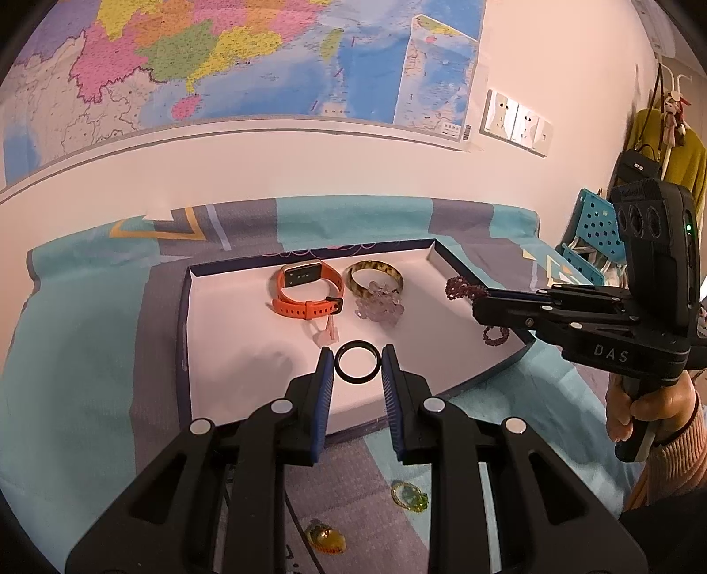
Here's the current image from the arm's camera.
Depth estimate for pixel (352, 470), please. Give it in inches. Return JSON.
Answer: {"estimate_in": 5.8}
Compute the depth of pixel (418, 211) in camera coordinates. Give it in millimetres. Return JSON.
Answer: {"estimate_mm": 426}
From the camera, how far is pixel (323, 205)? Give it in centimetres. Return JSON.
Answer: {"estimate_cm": 36.3}
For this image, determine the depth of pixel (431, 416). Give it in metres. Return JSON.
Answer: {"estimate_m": 0.072}
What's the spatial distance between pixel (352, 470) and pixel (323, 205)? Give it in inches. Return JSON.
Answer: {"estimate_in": 12.5}
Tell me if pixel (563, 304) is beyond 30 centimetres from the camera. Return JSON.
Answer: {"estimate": false}
